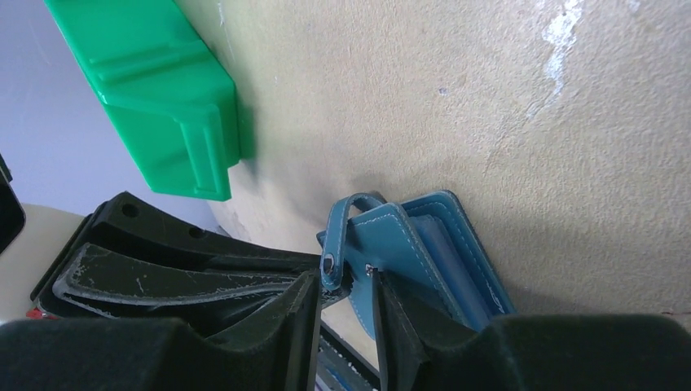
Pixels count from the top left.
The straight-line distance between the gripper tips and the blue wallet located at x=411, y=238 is 3.9 cm.
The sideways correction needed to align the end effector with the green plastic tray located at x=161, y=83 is 12.1 cm left.
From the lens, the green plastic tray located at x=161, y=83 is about 22.8 cm away.
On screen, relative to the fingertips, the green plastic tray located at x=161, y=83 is higher.
